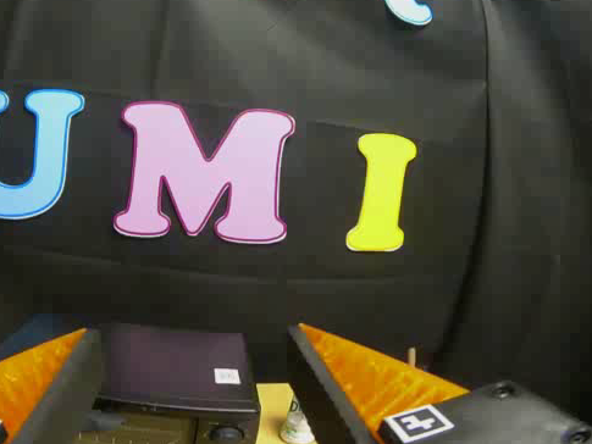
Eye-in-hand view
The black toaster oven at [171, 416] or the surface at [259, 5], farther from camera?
surface at [259, 5]
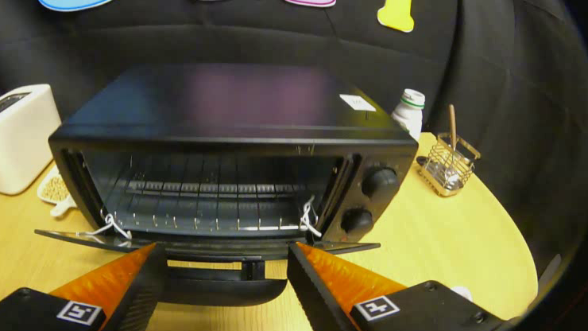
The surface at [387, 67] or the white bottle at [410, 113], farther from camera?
surface at [387, 67]
